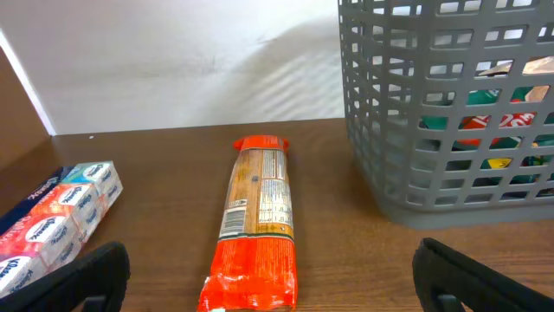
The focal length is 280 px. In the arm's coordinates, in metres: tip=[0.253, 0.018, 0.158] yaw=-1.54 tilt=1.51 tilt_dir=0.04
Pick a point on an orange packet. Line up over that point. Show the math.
Orange packet: pixel (258, 217)
Spot straight below the gripper: below the image
Gap right in the image ≈ -0.031 m
Gap up in the image ≈ 0.170 m
Image right, in the arm's axes = (cos(yaw), sin(yaw)) = (cos(-1.54), sin(-1.54)) = (0.031, -1.000)
Image up, in the arm's axes = (-sin(yaw), cos(yaw)) = (1.000, 0.031)
Move = gap right × image right + gap up × image up = -0.031 × (0.031, -1.000) + 0.170 × (1.000, 0.031) = (0.169, 0.036) m
Target = tip + move = (0.253, 0.018) + (0.169, 0.036) = (0.422, 0.054) m
Length of the move = √(0.169² + 0.036²) = 0.173 m
Lined up before moving (within 0.02 m)? 0.173 ≥ 0.02, so no
